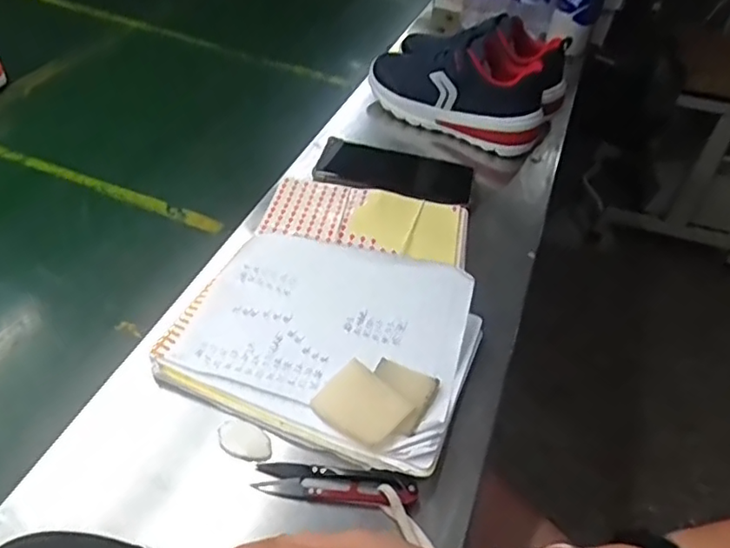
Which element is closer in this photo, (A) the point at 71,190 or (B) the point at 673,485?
(A) the point at 71,190

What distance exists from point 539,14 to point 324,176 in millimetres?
558

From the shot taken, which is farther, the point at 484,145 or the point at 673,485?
the point at 673,485

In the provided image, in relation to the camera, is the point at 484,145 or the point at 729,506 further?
the point at 729,506

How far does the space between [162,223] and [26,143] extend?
29.1 centimetres

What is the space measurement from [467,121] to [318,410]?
0.41 meters

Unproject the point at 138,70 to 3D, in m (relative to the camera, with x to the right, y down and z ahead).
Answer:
(-0.283, -0.255, 0.771)

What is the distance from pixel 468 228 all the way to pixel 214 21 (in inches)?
30.50

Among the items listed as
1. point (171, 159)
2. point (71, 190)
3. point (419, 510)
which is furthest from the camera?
point (171, 159)

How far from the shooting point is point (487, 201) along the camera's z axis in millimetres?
677

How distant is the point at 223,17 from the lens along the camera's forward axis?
44.44 inches

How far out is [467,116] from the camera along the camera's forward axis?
0.70m

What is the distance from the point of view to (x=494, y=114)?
2.276 ft

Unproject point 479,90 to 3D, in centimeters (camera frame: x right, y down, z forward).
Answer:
(12.6, -20.2, 67.9)

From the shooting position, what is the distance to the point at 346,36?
3.468 feet

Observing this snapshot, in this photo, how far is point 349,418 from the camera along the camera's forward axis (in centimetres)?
42.2

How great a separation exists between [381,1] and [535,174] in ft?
1.61

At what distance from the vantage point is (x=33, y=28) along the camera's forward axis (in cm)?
108.5

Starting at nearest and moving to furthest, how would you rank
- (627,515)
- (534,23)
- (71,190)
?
(71,190) → (534,23) → (627,515)

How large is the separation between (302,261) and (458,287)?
13.0 centimetres

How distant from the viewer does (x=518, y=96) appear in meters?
0.67

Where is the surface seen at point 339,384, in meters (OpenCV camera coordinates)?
(-0.018, 0.079, 0.438)

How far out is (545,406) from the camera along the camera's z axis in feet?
4.50
